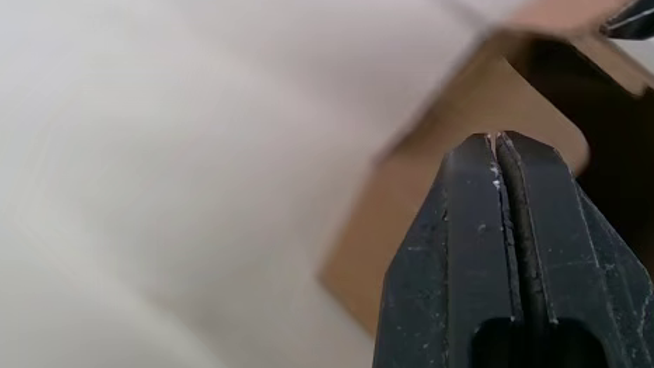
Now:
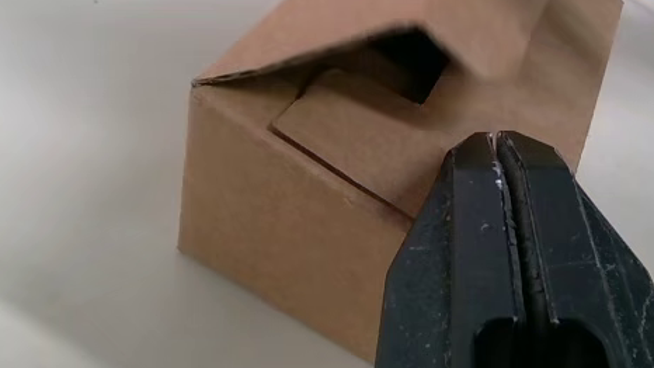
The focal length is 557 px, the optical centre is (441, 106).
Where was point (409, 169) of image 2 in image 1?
hidden
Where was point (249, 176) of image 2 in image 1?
hidden
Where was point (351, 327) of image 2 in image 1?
out of view
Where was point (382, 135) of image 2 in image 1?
hidden
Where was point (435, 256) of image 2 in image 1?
on the gripper
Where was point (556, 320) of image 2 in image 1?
on the gripper
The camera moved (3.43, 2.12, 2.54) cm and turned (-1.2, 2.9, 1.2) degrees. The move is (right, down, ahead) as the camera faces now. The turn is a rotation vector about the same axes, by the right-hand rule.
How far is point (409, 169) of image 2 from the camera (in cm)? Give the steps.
In image 1: hidden, so can't triangulate
Estimated depth ≈ 9.6 cm
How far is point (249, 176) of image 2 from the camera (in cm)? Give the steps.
In image 1: hidden, so can't triangulate
Estimated depth ≈ 9.7 cm
